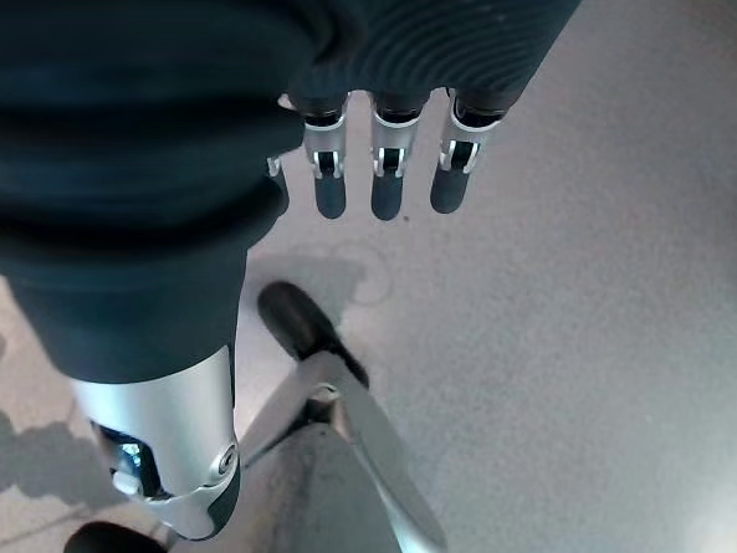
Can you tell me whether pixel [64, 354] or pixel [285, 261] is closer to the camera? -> pixel [64, 354]
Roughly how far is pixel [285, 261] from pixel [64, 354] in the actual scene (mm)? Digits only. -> 480
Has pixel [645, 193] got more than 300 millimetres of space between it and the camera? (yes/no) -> Yes.
